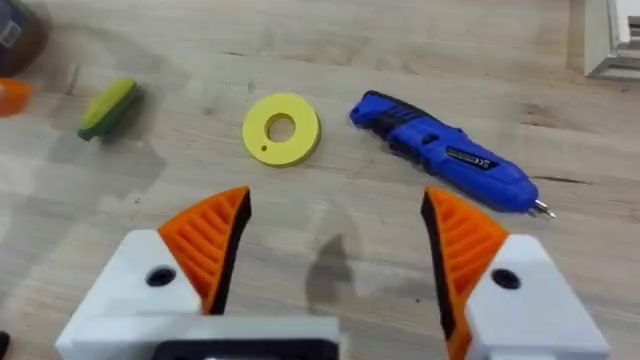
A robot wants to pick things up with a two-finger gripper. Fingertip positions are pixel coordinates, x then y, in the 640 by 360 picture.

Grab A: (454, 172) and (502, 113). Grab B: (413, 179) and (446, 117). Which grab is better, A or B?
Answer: B

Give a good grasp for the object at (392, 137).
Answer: [[420, 179], [454, 122]]

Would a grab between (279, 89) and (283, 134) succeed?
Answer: Yes

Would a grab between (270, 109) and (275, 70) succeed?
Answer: No

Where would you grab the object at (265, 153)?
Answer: [[284, 131], [323, 110]]

